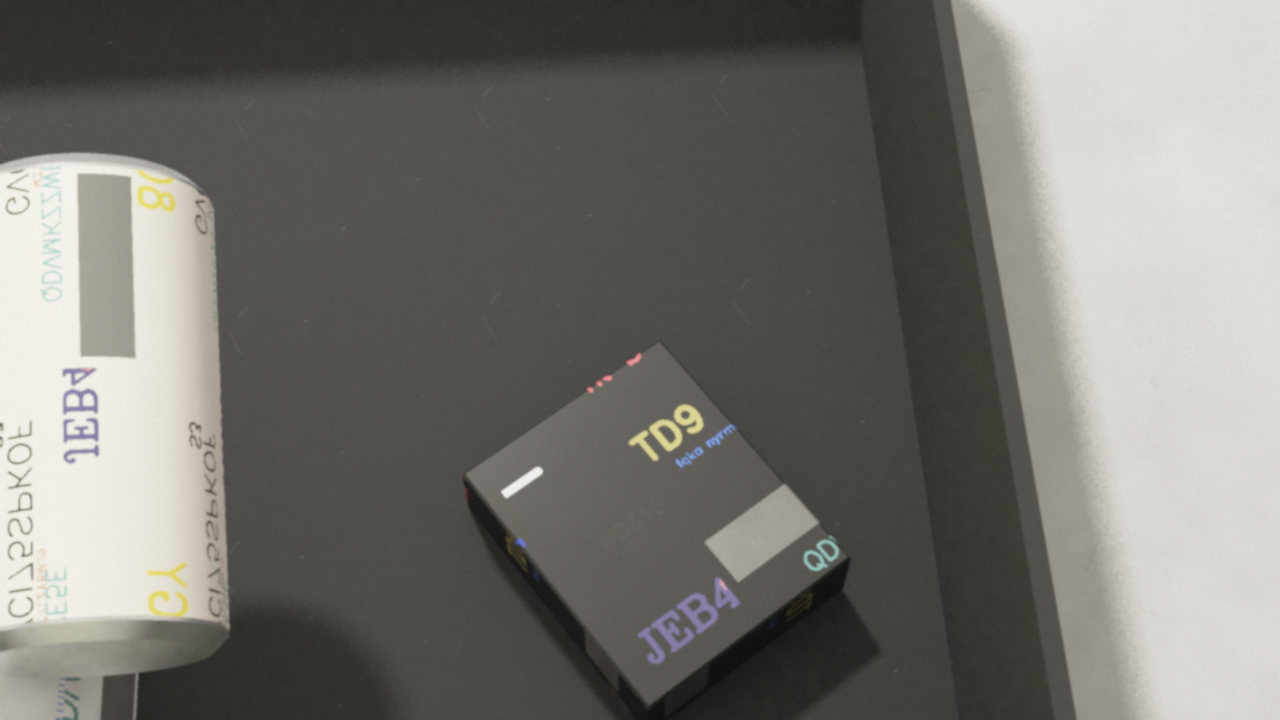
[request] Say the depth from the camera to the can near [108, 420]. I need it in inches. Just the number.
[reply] 18.0
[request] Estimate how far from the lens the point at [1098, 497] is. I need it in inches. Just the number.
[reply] 23.8
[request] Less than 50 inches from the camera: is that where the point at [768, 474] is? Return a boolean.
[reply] True
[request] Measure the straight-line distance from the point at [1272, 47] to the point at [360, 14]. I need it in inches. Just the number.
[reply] 12.8
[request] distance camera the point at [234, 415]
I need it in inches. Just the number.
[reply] 24.2
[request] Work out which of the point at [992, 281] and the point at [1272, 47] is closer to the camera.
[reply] point at [992, 281]
